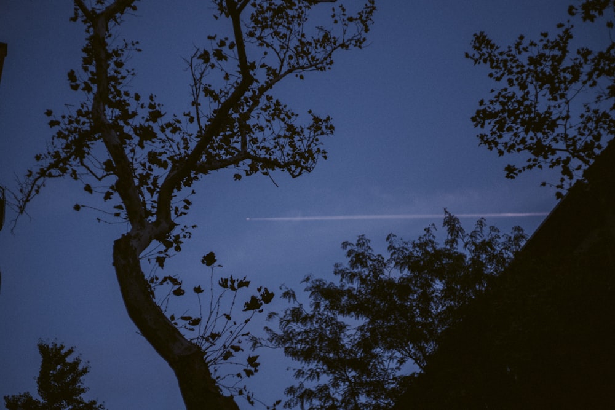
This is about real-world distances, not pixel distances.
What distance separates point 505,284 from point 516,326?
1395mm

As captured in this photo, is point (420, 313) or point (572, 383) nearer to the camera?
point (572, 383)

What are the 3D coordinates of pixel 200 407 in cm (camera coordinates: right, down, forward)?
(-108, 205, 360)

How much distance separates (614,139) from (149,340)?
9131 mm

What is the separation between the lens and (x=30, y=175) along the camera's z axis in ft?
25.3

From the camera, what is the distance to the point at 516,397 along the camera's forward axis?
905cm

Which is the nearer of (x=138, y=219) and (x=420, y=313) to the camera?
(x=138, y=219)

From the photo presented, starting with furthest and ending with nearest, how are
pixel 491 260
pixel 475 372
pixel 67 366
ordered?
1. pixel 67 366
2. pixel 491 260
3. pixel 475 372

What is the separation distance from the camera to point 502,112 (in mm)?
9359

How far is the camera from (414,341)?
1302 centimetres

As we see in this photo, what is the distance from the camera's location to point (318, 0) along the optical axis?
26.0ft

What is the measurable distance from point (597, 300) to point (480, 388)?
181 inches

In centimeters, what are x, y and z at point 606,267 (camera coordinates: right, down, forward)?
(609, 126, 721)

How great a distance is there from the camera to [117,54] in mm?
7988

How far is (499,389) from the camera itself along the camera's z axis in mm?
9586

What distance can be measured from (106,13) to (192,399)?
22.6ft

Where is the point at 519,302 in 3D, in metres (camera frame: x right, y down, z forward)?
(4.52, 2.07, 7.55)

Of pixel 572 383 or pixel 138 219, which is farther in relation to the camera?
pixel 572 383

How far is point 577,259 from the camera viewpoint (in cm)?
749

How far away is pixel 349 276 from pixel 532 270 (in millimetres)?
7631

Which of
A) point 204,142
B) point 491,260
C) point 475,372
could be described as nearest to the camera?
point 204,142

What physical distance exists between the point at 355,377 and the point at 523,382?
6.80 m

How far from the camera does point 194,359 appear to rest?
12.8 ft
